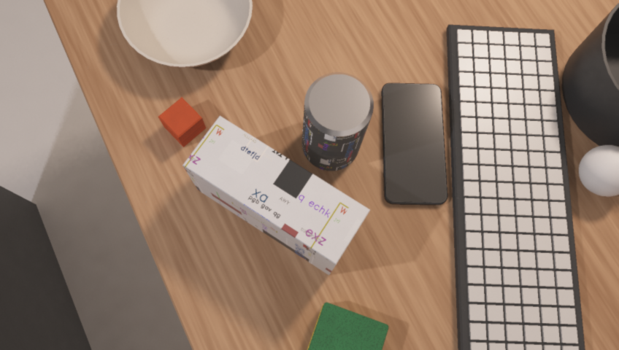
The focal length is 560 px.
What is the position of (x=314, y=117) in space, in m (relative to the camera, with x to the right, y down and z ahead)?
(0.004, -0.053, 0.521)

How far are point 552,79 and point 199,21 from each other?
427mm

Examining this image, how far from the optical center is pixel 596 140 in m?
0.649

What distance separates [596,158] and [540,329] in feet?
0.629

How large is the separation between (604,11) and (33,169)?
1.393 metres

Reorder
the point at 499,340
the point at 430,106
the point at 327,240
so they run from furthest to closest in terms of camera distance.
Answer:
the point at 430,106, the point at 499,340, the point at 327,240

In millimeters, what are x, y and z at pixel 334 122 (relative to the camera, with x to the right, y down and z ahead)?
(23, -49, 520)

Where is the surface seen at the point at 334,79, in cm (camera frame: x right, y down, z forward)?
(2.4, -9.2, 53.2)

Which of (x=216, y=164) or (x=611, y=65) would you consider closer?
(x=216, y=164)

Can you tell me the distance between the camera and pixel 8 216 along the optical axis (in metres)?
1.264

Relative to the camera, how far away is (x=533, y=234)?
1.993ft

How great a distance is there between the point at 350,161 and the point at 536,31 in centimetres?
28.6

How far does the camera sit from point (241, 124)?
646 mm

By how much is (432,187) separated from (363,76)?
0.158 meters

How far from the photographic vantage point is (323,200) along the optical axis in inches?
20.73

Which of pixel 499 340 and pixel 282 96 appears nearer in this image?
pixel 499 340

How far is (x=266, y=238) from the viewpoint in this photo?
24.02 inches

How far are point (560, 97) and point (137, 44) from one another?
494mm

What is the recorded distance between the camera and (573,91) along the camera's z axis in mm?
645

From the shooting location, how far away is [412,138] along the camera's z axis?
64.0 cm

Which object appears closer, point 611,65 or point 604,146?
point 604,146

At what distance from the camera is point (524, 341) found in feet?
1.888

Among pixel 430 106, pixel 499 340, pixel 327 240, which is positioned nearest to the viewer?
pixel 327 240
